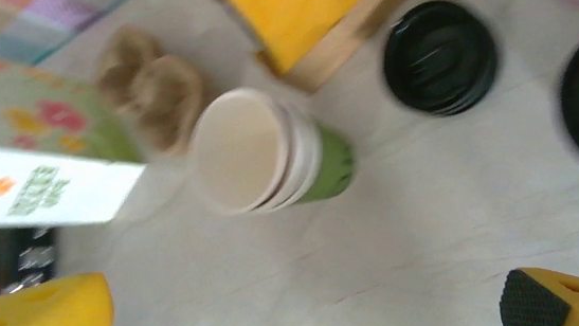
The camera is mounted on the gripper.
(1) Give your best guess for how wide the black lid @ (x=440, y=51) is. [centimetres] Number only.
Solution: 8.9
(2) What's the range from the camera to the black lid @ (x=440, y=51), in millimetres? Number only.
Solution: 336
